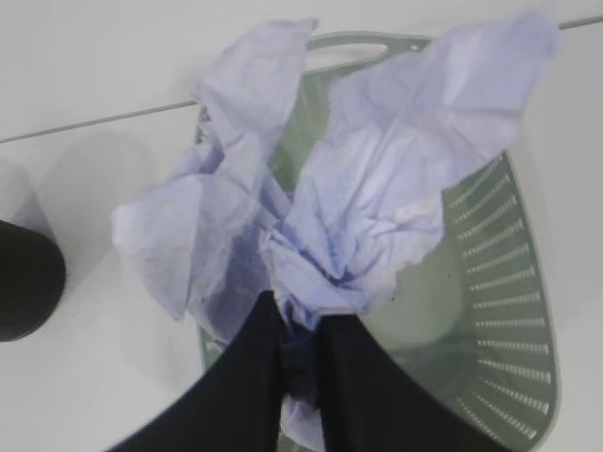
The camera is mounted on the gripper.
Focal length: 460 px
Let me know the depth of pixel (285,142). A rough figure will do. Around 319 mm
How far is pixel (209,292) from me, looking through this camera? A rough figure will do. Around 120 mm
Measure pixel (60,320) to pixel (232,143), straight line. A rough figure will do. Around 271 mm
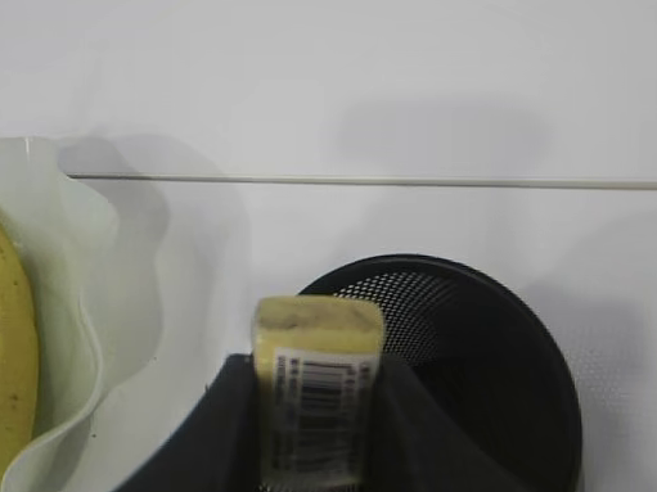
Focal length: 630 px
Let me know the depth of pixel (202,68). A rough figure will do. Around 377 mm
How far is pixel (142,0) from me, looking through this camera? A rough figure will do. Around 427 mm
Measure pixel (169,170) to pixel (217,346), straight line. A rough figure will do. Around 114 mm
